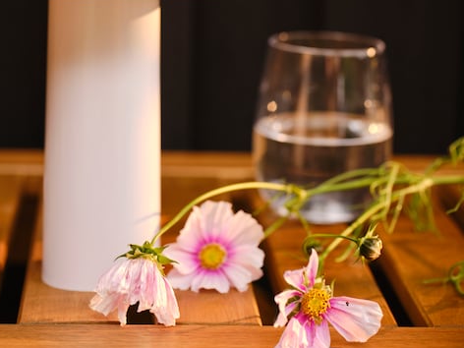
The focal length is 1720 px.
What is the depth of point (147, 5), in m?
1.08
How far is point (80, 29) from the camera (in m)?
1.08
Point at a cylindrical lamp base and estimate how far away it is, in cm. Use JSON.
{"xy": [98, 133], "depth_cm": 108.5}
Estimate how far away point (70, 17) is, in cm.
108.3
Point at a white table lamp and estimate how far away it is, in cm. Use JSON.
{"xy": [103, 30], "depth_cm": 107.7}
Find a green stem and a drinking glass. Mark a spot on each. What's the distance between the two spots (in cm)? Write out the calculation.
Green stem: pixel (229, 190), depth ≈ 112.4 cm
Drinking glass: pixel (321, 116), depth ≈ 122.4 cm
Offset in the image plane ≈ 8.1 cm
Depth offset = 122.4 - 112.4 = 10.0 cm
Distance = √(offset in the image plane² + depth offset²) = √(8.1² + 10.0²) = 12.9 cm
